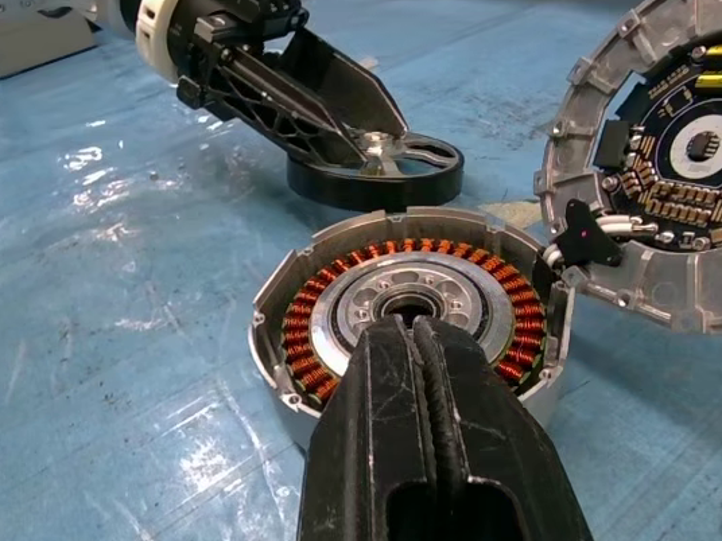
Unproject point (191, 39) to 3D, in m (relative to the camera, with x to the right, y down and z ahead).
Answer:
(-0.070, -0.096, 0.219)

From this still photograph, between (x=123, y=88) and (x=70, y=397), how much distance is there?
397 millimetres

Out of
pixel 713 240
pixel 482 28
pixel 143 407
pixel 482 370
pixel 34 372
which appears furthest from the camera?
pixel 482 28

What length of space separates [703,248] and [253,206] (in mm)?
203

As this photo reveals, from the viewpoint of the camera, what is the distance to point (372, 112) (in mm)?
255

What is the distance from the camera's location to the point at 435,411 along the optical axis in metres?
0.071

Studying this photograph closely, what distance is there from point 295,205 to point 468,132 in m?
0.113

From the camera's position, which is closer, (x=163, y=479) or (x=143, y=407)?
(x=163, y=479)

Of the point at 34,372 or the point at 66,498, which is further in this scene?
the point at 34,372

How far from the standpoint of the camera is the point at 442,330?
0.290ft

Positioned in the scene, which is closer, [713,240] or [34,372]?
[713,240]

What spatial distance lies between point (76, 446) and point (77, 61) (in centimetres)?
58.5

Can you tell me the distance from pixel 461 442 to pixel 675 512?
100mm

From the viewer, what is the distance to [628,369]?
0.166 metres

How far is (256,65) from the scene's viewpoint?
8.59 inches

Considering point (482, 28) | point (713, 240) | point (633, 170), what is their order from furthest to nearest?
point (482, 28), point (633, 170), point (713, 240)

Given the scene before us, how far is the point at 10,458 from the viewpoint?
0.544ft

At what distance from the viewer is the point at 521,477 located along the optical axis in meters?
0.060

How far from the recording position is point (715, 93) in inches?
5.13

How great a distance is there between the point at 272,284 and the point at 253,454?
51 mm

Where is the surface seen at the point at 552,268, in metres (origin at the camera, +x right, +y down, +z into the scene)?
(0.056, 0.000, 0.158)

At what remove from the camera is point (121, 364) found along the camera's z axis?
7.66 inches

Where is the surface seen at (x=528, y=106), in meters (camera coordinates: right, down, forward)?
(0.101, -0.099, 0.326)
